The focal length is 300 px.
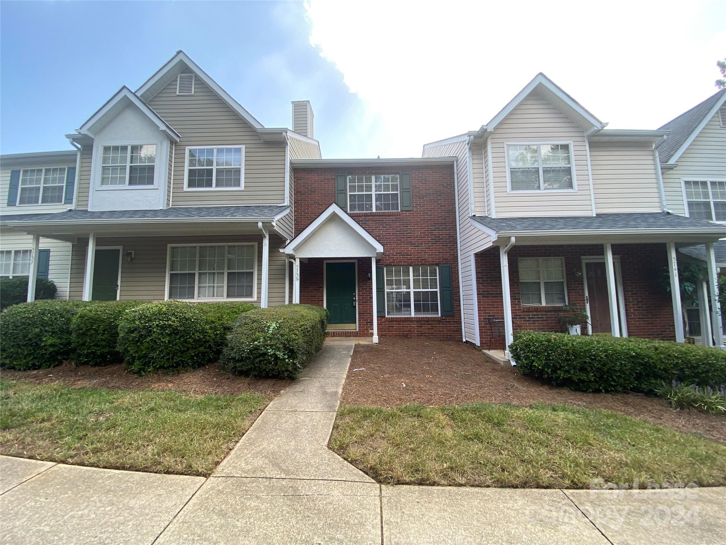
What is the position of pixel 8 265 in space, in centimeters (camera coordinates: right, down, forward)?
(-1240, -25, 1045)

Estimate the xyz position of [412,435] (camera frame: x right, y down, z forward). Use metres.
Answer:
(0.55, 1.81, 3.33)

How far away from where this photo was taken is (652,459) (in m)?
2.94

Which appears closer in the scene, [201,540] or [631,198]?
[201,540]

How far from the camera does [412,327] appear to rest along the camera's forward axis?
9633mm

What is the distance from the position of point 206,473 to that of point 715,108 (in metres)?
16.6

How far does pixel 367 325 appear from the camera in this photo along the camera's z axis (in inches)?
382

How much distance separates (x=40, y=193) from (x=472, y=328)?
15595mm

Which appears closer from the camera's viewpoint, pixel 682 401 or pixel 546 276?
pixel 682 401

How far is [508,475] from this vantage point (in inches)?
105

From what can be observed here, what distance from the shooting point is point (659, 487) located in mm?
2617

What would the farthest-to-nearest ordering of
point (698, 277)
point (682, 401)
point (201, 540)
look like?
point (698, 277), point (682, 401), point (201, 540)

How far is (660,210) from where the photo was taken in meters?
8.98

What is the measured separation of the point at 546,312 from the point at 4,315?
12.9 m

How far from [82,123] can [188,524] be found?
39.2ft

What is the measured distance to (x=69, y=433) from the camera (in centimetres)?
338

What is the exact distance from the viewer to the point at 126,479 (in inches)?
104

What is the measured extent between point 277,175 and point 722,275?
1372cm

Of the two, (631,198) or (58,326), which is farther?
(631,198)

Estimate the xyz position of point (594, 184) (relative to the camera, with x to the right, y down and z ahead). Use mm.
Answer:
(7017, -2668, 9047)

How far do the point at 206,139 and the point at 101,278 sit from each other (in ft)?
18.0

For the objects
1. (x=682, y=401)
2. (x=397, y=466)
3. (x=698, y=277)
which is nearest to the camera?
(x=397, y=466)

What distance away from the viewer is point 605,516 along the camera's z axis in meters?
2.29
